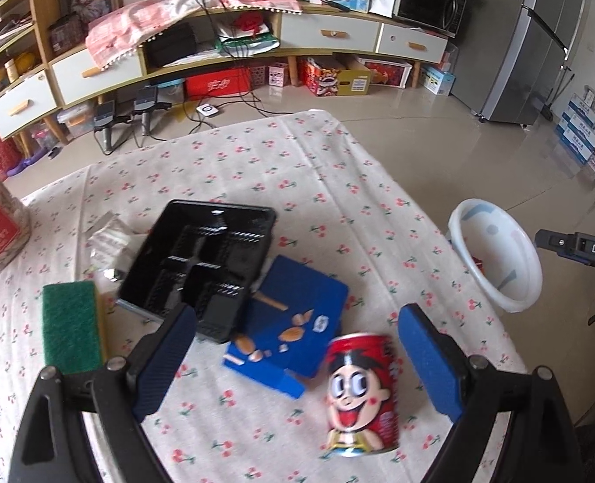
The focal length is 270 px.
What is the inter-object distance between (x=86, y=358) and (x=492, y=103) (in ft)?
5.94

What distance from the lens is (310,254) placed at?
25.9cm

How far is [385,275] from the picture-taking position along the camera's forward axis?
0.824 feet

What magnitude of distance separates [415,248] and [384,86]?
4.420ft

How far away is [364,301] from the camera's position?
0.24 metres

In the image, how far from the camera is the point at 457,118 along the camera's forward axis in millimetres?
1176

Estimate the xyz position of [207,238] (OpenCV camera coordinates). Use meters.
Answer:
(-0.077, -0.002, 0.222)

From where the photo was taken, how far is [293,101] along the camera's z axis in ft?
3.39

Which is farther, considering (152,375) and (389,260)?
(389,260)

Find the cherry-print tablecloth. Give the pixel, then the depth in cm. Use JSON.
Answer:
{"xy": [263, 169], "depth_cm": 31.7}

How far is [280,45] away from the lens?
0.88 m

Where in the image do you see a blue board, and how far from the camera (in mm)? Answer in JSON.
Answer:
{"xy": [307, 305], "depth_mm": 214}

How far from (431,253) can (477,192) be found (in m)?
0.79

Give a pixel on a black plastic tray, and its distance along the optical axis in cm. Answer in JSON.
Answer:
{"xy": [207, 261], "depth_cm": 21.8}

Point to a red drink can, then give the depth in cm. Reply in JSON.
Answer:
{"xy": [362, 395], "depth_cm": 14.8}

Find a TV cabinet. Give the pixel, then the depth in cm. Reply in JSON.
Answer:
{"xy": [329, 33], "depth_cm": 89.0}

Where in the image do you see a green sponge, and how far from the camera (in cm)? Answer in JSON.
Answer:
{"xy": [73, 325], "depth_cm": 16.0}

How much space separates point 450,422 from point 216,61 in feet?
3.85

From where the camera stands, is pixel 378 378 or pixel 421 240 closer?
pixel 378 378

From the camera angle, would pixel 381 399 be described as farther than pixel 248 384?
No

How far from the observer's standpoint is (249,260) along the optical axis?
233 mm

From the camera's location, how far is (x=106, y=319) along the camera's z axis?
20.1 centimetres

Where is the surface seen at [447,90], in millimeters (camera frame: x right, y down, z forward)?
(951, -944, 1314)
